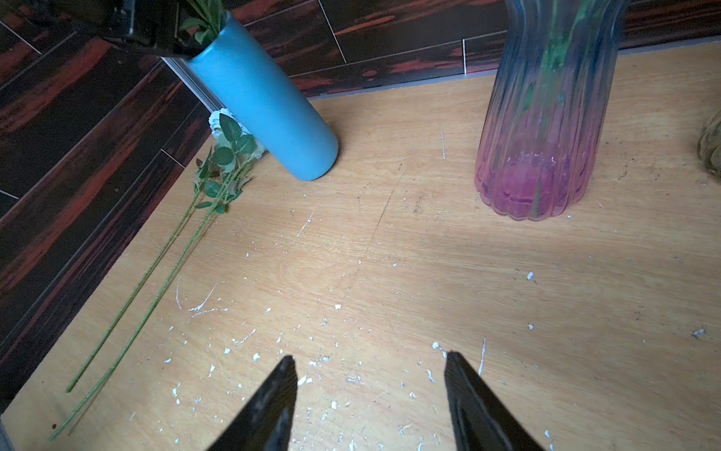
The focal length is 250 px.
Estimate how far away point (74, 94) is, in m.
0.514
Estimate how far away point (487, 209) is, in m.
0.294
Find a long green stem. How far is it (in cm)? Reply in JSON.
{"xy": [174, 235], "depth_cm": 49.5}
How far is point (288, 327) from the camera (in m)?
0.311
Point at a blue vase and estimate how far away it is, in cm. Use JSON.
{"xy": [234, 66], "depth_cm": 28.9}
